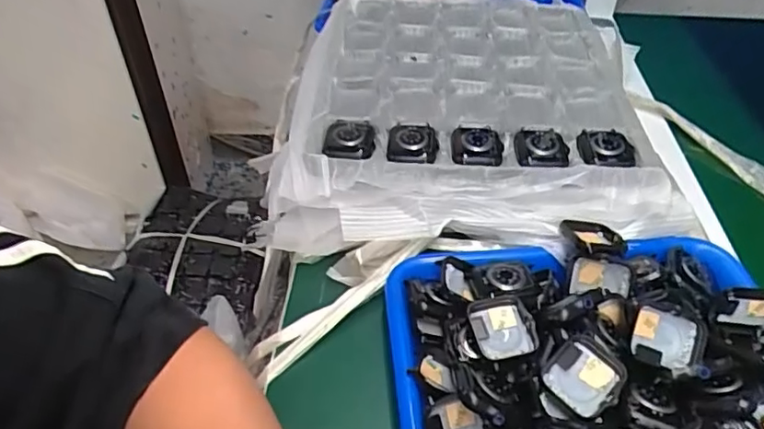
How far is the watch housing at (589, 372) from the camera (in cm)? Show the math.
Edges: (558, 347), (615, 404)
Real size ≈ 4.6 cm
Apparent size = √((615 - 558)² + (404 - 347)²) = 81 px
Focal length ≈ 580 px
Depth = focal length × real size / apparent size = 580 × 4.6 / 81 = 32.9 cm
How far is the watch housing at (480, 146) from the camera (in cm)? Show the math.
Edges: (451, 145), (503, 145)
Real size ≈ 4.1 cm
Apparent size = 503 - 451 = 52 px
Depth = focal length × real size / apparent size = 580 × 4.1 / 52 = 45.7 cm
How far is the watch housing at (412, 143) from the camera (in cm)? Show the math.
Edges: (387, 145), (438, 145)
Real size ≈ 4.1 cm
Apparent size = 438 - 387 = 51 px
Depth = focal length × real size / apparent size = 580 × 4.1 / 51 = 46.6 cm
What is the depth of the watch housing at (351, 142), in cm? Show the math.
Edges: (322, 144), (375, 144)
Real size ≈ 4.2 cm
Apparent size = 375 - 322 = 53 px
Depth = focal length × real size / apparent size = 580 × 4.2 / 53 = 46.0 cm
